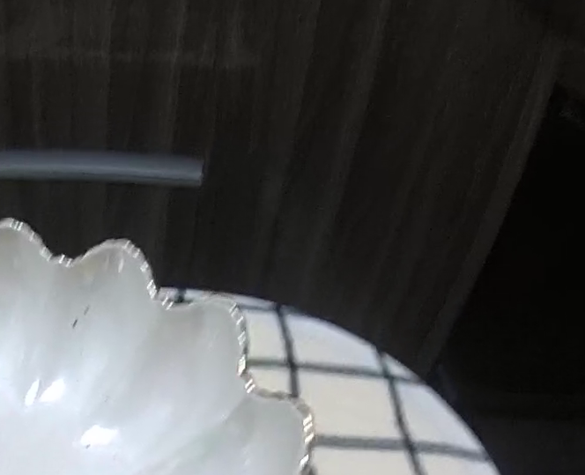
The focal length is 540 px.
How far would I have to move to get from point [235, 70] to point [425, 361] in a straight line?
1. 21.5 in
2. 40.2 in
1
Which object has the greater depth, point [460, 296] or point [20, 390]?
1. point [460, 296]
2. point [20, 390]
1
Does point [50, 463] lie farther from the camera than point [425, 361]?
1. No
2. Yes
1
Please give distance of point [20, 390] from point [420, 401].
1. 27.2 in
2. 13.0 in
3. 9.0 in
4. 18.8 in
3
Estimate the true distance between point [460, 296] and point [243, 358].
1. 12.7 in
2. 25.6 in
2
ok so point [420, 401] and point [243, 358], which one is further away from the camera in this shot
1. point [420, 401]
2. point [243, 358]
1
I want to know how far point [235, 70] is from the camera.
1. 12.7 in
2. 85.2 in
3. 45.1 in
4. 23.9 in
4
